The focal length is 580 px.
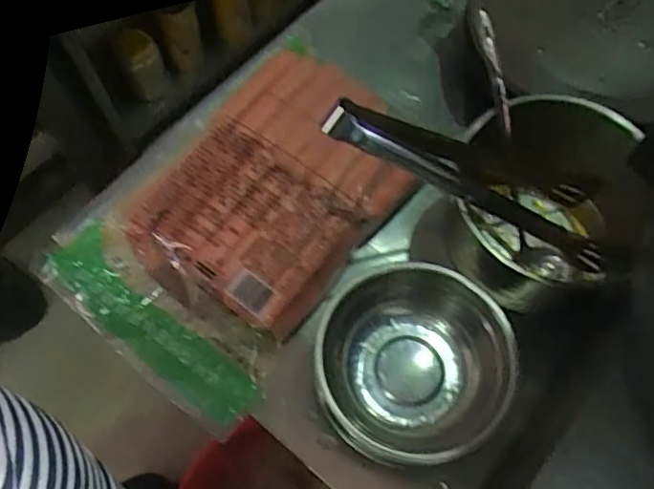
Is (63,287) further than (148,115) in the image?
No

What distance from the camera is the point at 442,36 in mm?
707

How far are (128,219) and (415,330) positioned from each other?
0.955ft

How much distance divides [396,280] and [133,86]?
3.382 ft

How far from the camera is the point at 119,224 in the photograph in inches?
21.95

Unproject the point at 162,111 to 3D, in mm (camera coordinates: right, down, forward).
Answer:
(-390, -316, 1372)

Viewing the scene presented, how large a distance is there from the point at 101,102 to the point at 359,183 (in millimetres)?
881

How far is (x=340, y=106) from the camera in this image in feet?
1.366

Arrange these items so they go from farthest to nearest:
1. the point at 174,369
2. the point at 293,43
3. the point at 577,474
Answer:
the point at 293,43
the point at 174,369
the point at 577,474

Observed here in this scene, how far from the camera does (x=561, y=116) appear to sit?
21.68 inches

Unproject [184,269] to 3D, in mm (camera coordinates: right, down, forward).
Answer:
(-134, 24, 546)

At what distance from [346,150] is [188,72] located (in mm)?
995

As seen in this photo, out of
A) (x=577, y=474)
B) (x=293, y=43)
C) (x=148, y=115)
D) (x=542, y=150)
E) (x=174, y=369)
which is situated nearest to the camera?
(x=577, y=474)

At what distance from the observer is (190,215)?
55.0 cm

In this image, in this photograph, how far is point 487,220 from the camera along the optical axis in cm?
59.1

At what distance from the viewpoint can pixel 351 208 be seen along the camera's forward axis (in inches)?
22.30

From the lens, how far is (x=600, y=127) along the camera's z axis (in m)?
0.562

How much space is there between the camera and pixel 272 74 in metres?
0.628

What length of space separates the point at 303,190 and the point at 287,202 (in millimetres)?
21

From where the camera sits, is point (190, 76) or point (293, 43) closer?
point (293, 43)

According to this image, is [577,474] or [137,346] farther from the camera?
[137,346]

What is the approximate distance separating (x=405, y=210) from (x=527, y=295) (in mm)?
146

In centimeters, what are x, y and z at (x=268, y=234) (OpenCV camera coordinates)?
(-5.5, -0.9, 53.8)
